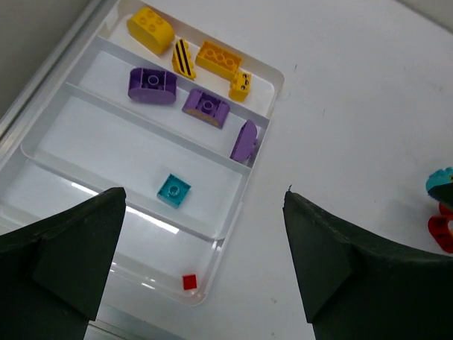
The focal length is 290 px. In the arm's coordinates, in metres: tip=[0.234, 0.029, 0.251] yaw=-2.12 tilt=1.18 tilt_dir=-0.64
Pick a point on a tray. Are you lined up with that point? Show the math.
Tray: at (277, 77)
Going straight down, the gripper lands at: (167, 228)
Error right in the picture ≈ 0.151 m
Error up in the picture ≈ 0.227 m
Picture right, in the arm's axes = (cos(yaw), sin(yaw)) = (cos(-2.12), sin(-2.12)) = (-0.522, -0.853)
Picture up, in the arm's axes = (-sin(yaw), cos(yaw)) = (0.853, -0.522)
Move = error right × picture right + error up × picture up = 0.151 × (-0.522, -0.853) + 0.227 × (0.853, -0.522) = (0.115, -0.247) m
New position = tip + move = (0.234, 0.029) + (0.115, -0.247) = (0.349, -0.218) m
Length of the move = √(0.115² + (-0.247)²) = 0.272 m
Lined up (within 0.02 m)? 0.272 ≥ 0.02, so no
